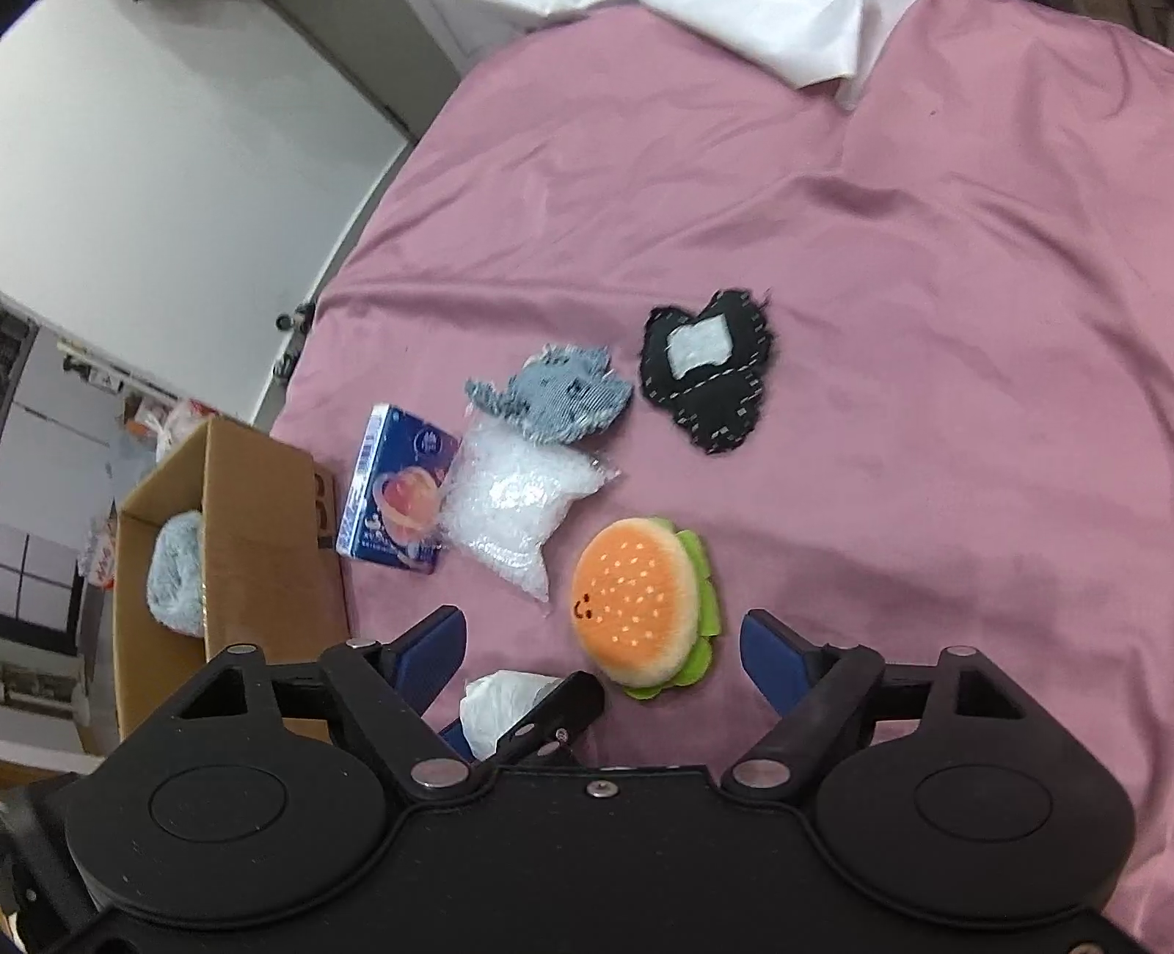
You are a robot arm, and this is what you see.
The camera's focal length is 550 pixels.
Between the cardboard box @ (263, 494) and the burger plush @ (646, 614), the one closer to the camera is the burger plush.
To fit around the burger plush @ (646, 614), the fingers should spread 5 cm.
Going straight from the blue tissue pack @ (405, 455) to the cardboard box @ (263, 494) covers 9 cm.
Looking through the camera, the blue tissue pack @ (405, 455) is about 23 cm away.
